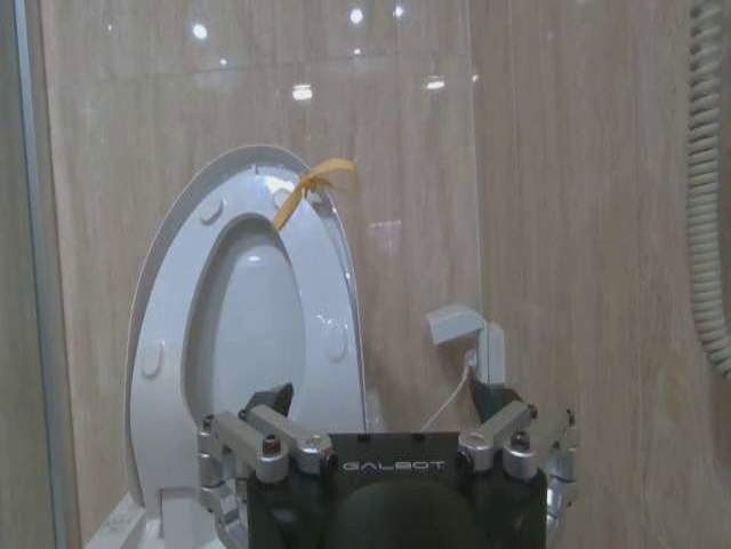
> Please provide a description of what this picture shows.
A robotic gripper faces a white toilet whose seat and lid are raised against a glossy, wood-patterned wall, with a white fixture mounted nearby and a pale coiled cord hanging at the right.
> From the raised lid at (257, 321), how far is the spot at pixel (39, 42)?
Around 33.6 inches.
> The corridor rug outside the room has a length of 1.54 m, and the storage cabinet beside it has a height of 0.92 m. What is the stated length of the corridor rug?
The stated length of the corridor rug is 1.54 m.
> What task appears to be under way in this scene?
The robot appears to be positioned to handle the raised toilet seat or lid, possibly to lower it.
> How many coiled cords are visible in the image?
One coiled cord.
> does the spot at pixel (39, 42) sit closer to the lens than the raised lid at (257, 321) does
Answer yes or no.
No.
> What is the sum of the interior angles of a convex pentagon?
The interior angles of a convex pentagon sum to 540 degrees.
